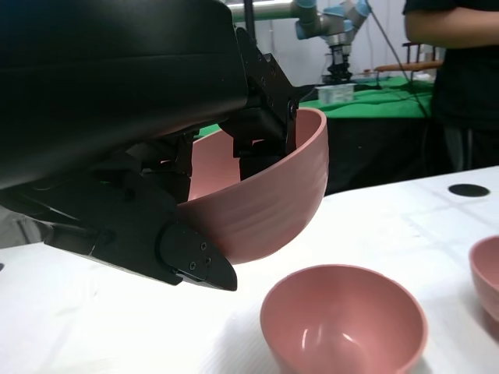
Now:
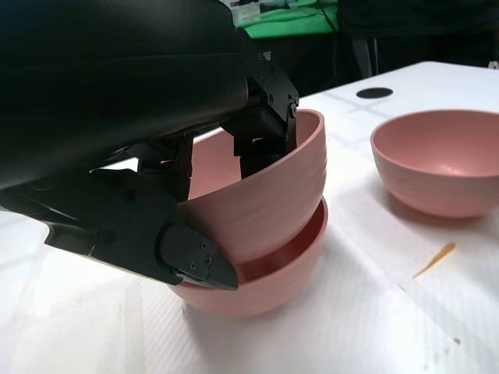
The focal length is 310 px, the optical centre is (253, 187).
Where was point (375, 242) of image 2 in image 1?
[470, 363]
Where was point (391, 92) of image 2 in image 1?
[487, 192]
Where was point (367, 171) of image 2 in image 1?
[459, 278]
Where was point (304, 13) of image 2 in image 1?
[396, 96]
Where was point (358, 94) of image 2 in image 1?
[449, 189]
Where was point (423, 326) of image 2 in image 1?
out of view
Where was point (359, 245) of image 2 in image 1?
[451, 362]
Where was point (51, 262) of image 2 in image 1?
[160, 307]
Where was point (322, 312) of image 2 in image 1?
out of view
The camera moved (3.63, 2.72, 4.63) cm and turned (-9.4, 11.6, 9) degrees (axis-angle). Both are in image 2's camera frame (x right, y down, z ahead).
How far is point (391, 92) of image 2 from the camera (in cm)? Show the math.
In image 1: (487, 192)
Lens distortion: small
Without the rotation = (487, 192) rotated by (9.4, -11.6, -9) degrees = (398, 115)
Shift in y = 115 - 92 = 23 px
Pixels from centre = 115 - 187 = -72 px
Depth = (focal length · move down - pixels from centre · move ahead) / shift = (310 · 2.72 - (-72) · 4.63) / 23 = (843.2 - (-333.36)) / 23 = 1176.56 / 23 = 51.2 cm
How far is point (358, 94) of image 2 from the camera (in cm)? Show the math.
In image 1: (449, 189)
Lens distortion: small
Without the rotation = (449, 189) rotated by (9.4, -11.6, -9) degrees = (367, 116)
Shift in y = 116 - 94 = 22 px
Pixels from centre = 116 - 187 = -71 px
Depth = (focal length · move down - pixels from centre · move ahead) / shift = (310 · 2.72 - (-71) · 4.63) / 22 = (843.2 - (-328.73)) / 22 = 1171.93 / 22 = 53.3 cm
